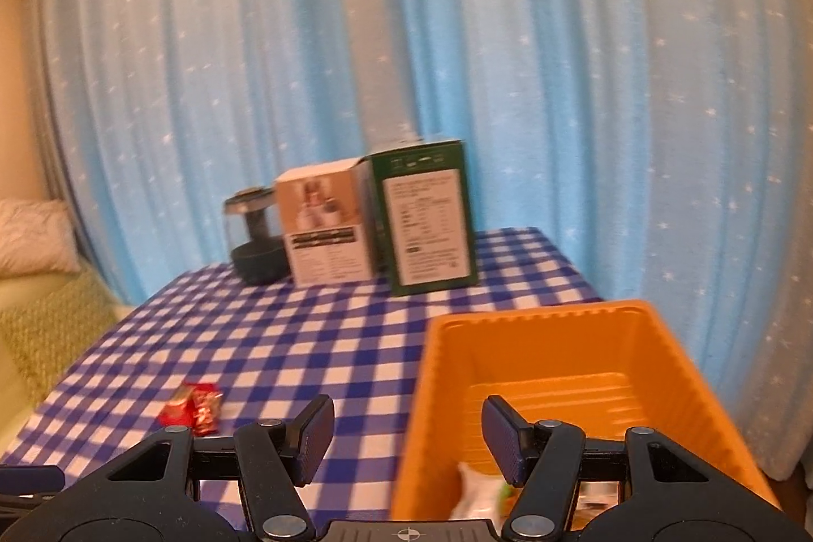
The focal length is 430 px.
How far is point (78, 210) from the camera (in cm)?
121.8
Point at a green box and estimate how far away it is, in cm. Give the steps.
Position in the image: (423, 206)
Edge pixels: (414, 144), (436, 290)
Size in the image = √((436 - 414)² + (290 - 144)²) = 148 px
Actual size ≈ 20.0 cm
Depth = focal length × actual size / size in the image = 430 × 20.0 / 148 = 58.1 cm
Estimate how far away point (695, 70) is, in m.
0.567
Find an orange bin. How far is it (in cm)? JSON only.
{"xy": [602, 366], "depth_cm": 37.1}
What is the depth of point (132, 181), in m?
1.130
